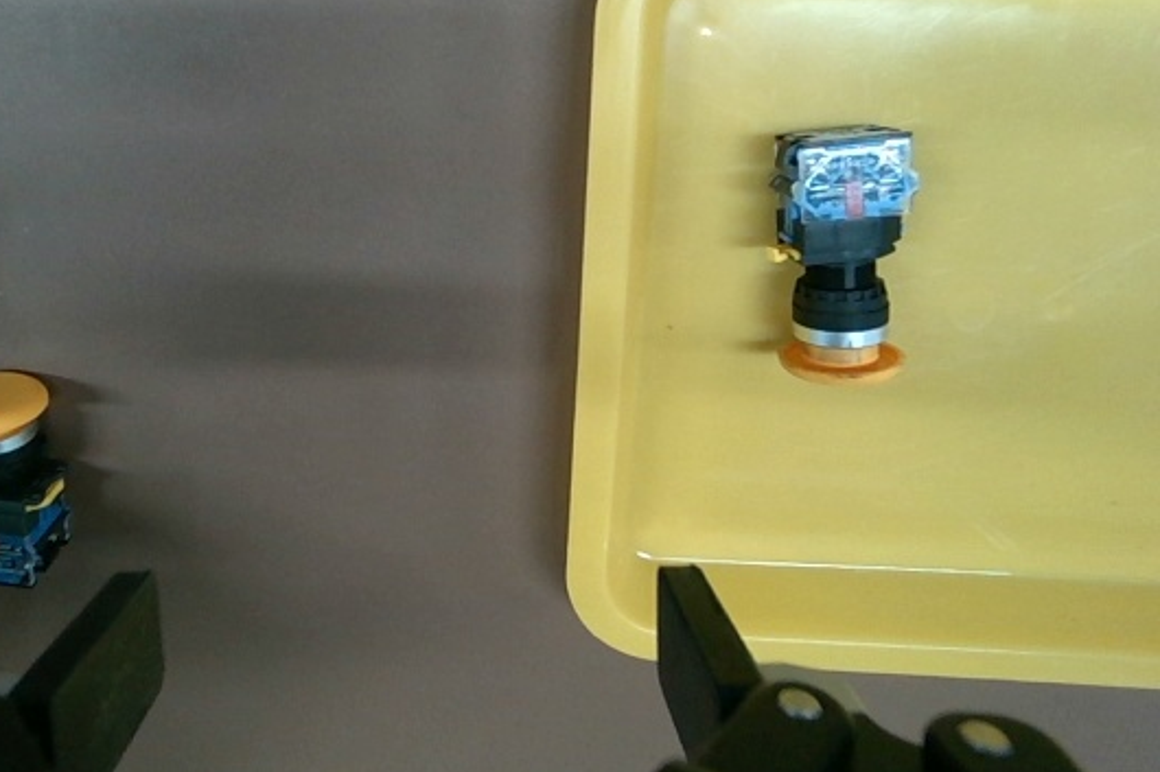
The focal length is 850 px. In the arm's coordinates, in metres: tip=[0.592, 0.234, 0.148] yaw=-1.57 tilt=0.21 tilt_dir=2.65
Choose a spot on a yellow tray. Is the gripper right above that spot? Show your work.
Yellow tray: pixel (635, 184)
Spot straight below the gripper: (471, 317)
Error right in the picture ~ 0.053 m
Error up in the picture ~ 0.053 m
Picture right, in the arm's axes = (cos(yaw), sin(yaw)) = (cos(-1.57), sin(-1.57)) = (0.001, -1.000)
Picture up, in the arm's axes = (-sin(yaw), cos(yaw)) = (1.000, 0.001)
Move = error right * picture right + error up * picture up = 0.053 * (0.001, -1.000) + 0.053 * (1.000, 0.001) = (0.053, -0.053) m
Goal = tip + move = (0.592, 0.234) + (0.053, -0.053) = (0.645, 0.181) m
Distance to move = sqrt(0.053**2 + (-0.053)**2) = 0.075 m
Lined up (within 0.02 m)? 0.075 >= 0.02, so no
